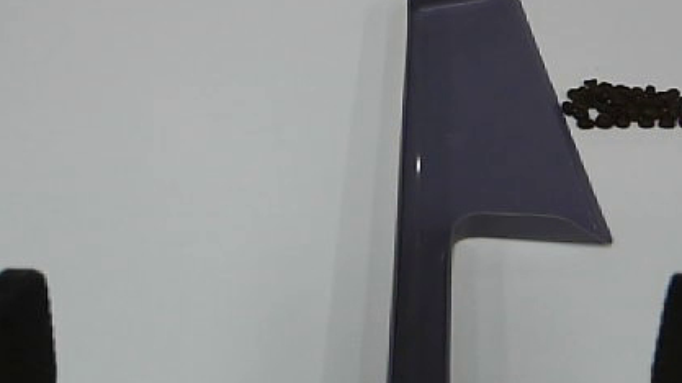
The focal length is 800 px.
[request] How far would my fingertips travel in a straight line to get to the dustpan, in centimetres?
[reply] I estimate 36.0 centimetres.
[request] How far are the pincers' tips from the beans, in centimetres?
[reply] About 42.3 centimetres from the beans.
